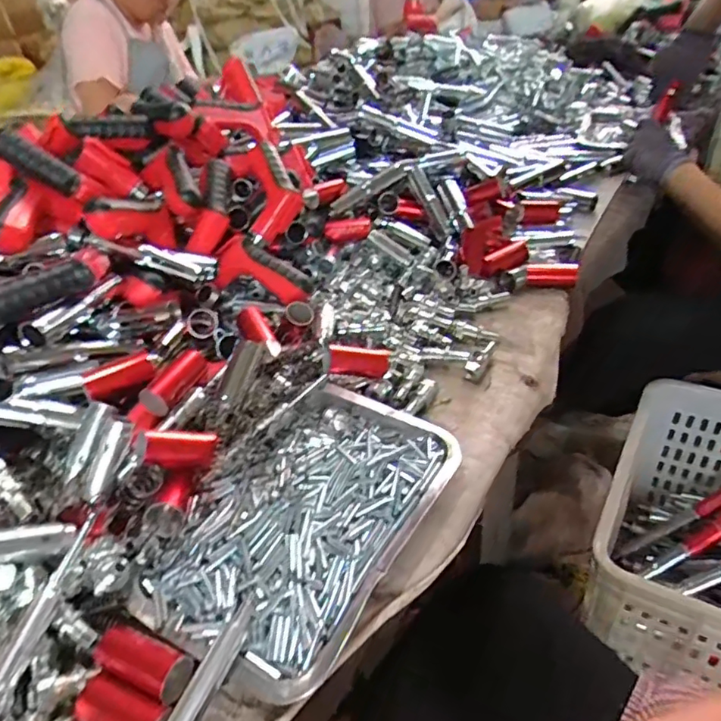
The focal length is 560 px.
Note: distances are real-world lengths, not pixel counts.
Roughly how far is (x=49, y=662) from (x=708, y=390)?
97.0 cm

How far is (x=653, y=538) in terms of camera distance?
1.03 metres

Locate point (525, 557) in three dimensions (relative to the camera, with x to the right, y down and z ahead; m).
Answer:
(0.286, 0.342, 0.971)

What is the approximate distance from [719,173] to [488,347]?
212.4cm

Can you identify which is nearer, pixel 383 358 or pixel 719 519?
pixel 383 358

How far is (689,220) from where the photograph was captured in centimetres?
92.4

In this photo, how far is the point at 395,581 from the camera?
431 millimetres

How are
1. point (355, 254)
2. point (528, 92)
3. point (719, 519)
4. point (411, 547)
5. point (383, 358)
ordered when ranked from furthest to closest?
point (528, 92)
point (719, 519)
point (355, 254)
point (383, 358)
point (411, 547)

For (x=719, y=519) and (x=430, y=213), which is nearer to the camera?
(x=430, y=213)

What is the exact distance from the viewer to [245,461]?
48.1cm

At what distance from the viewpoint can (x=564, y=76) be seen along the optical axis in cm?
142.7

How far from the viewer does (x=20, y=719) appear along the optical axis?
0.36m

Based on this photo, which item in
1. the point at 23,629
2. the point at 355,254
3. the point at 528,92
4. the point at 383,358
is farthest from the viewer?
the point at 528,92

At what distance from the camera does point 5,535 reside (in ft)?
1.34

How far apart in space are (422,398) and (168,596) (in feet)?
0.95

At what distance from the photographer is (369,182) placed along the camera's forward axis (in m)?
0.81

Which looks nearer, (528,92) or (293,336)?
(293,336)

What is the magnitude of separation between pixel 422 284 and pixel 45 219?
45.2cm

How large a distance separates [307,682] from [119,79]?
5.459 ft

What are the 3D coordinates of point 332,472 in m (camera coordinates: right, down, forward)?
(-0.024, 0.094, 0.471)

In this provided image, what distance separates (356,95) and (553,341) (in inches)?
21.59

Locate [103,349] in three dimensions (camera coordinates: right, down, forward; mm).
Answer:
(-262, -11, 571)

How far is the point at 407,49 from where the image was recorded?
1158 mm
